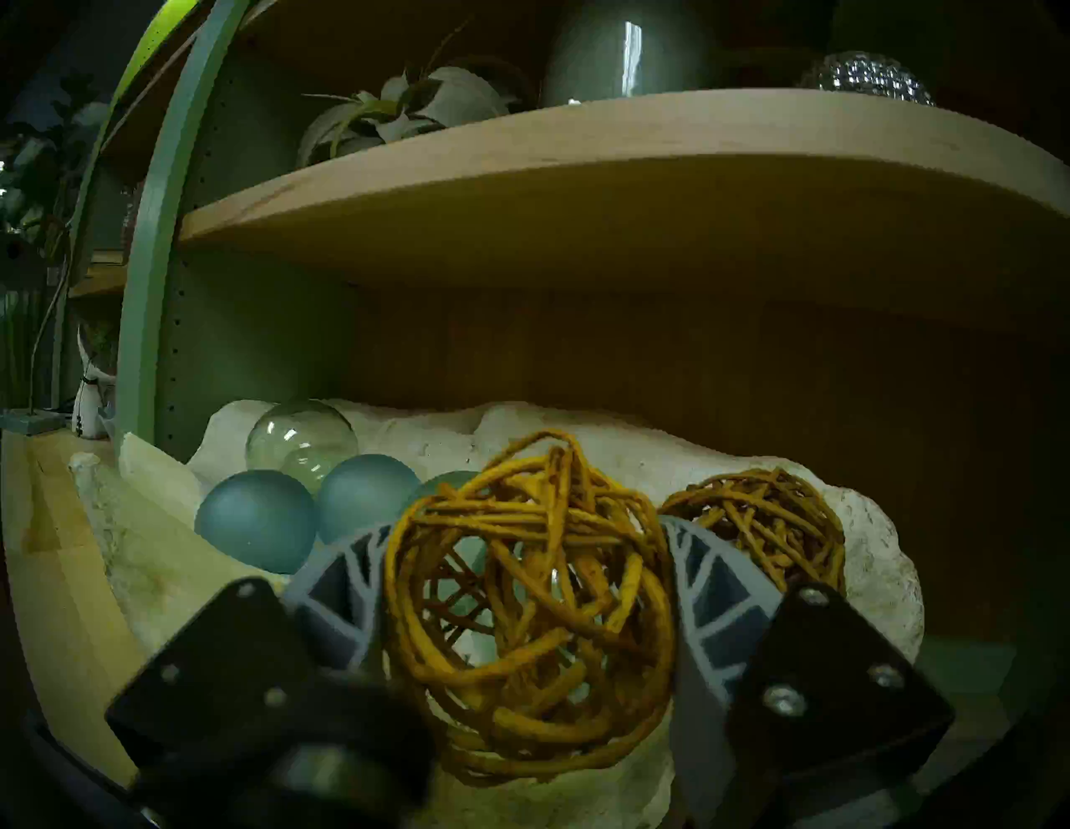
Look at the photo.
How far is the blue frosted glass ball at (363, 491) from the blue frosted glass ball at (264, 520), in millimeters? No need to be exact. Just about 74 mm.
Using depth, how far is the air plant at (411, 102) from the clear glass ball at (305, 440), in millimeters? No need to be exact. ~295 mm
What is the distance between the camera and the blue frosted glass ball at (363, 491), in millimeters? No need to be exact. It's roughly 314 mm from the lens.
